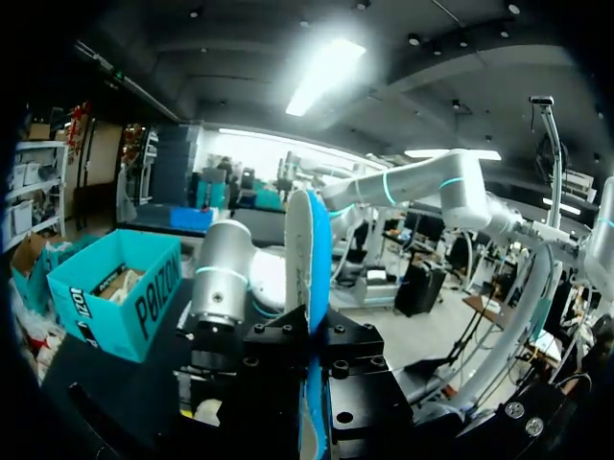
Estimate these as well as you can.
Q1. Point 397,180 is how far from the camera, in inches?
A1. around 18.8 in

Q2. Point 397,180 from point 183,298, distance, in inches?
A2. around 27.7 in

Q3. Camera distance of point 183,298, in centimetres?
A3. around 51.6 cm

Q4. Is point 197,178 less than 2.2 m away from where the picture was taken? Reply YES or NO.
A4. YES

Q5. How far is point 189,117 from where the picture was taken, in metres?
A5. around 3.578 m

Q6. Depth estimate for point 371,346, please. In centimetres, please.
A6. around 7.4 cm

